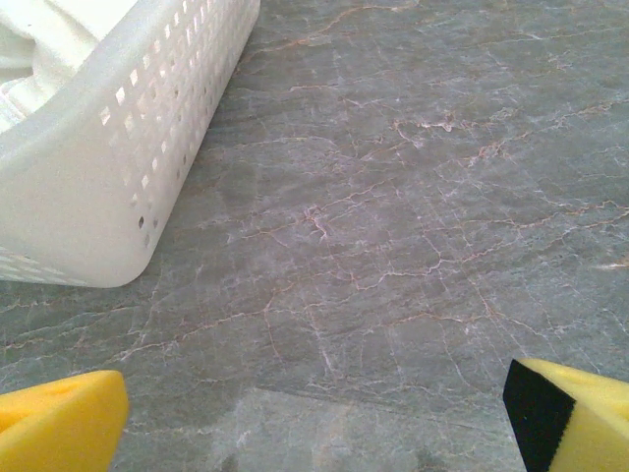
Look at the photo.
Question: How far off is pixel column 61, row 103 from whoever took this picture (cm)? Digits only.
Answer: 9.3

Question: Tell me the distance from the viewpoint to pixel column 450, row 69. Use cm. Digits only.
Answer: 27.7

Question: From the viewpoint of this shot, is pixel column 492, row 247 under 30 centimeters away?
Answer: yes

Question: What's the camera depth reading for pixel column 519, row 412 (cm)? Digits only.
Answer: 8.8

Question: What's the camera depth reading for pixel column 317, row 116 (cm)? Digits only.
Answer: 25.3

